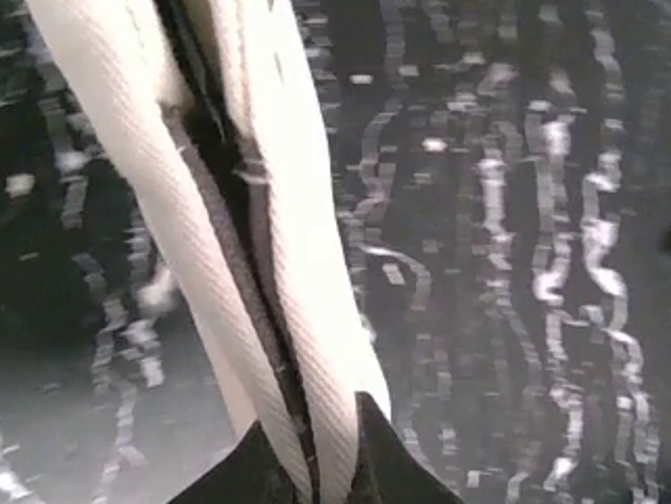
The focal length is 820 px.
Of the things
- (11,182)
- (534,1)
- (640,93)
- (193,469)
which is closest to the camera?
(11,182)

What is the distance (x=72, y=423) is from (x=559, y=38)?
1.009 feet

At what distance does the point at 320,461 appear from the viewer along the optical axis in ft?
0.377

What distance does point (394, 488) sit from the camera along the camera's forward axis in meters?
0.093

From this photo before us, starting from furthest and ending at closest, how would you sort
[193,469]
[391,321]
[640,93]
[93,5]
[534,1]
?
[640,93]
[534,1]
[391,321]
[193,469]
[93,5]

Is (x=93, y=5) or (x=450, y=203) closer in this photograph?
(x=93, y=5)

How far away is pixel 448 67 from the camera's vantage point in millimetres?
398

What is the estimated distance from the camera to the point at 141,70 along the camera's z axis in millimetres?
102

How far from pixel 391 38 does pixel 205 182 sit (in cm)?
29.1

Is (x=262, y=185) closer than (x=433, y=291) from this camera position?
Yes

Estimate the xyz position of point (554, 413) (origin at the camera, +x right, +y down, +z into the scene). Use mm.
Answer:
(118, 87, 437)

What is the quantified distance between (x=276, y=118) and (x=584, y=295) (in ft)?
1.221

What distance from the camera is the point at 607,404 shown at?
457 millimetres

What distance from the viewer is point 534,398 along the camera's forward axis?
428 millimetres

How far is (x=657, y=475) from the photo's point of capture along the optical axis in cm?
48.1

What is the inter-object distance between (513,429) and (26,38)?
292 mm

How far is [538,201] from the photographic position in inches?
16.86

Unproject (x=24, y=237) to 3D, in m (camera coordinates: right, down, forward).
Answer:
(-0.113, -0.005, 0.298)

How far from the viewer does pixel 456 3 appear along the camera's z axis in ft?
1.312

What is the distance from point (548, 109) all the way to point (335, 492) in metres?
0.352

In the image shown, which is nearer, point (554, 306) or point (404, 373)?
point (404, 373)

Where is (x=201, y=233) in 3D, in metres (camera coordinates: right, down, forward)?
(-0.017, -0.002, 0.108)
